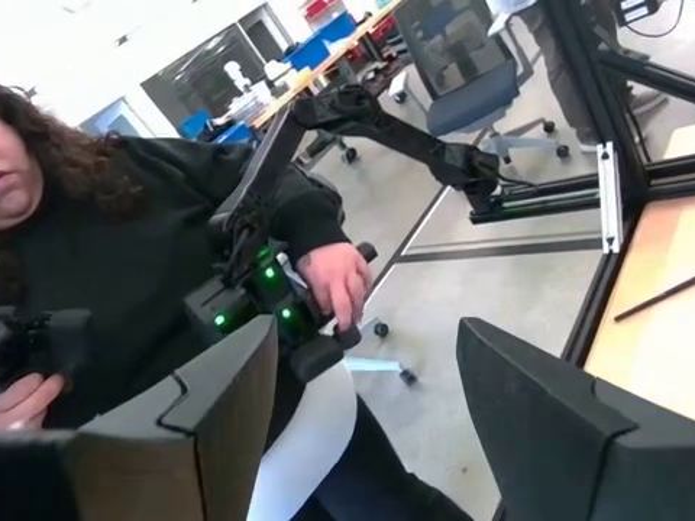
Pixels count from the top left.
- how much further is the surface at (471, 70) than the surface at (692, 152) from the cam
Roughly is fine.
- The surface at (471, 70) sits 2.1 m further back.
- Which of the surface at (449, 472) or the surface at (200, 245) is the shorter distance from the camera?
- The surface at (200, 245) is in front.
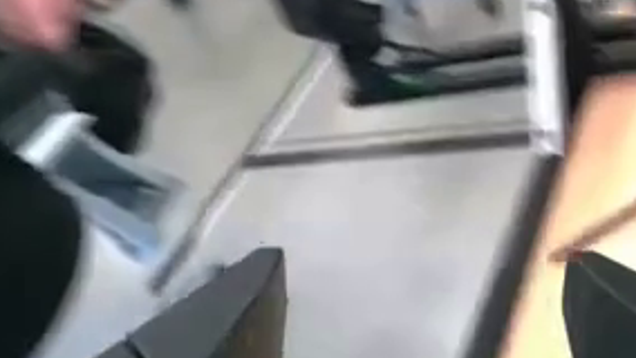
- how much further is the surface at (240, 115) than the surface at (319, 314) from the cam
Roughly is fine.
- The surface at (240, 115) sits 1.2 m further back.
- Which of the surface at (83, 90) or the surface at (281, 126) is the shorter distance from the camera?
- The surface at (83, 90) is in front.
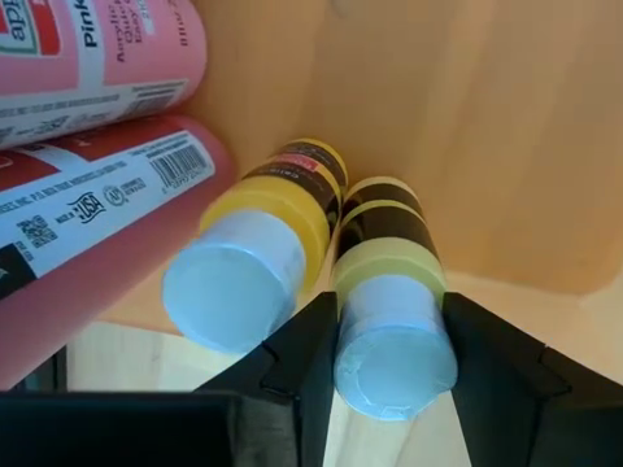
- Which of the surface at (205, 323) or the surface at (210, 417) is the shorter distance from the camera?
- The surface at (210, 417) is in front.
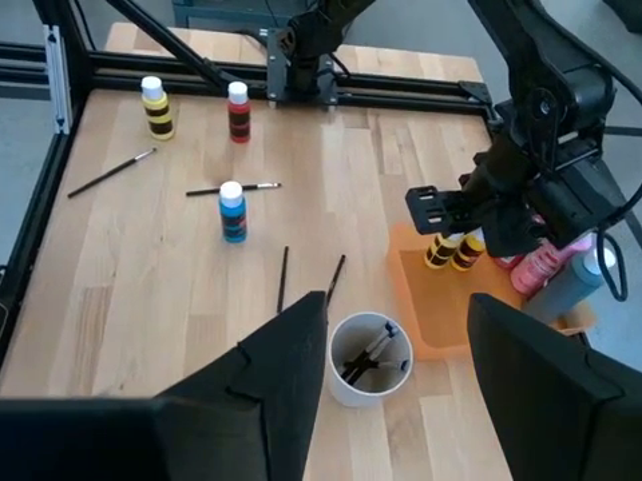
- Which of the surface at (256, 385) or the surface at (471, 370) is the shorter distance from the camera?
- The surface at (256, 385) is in front.
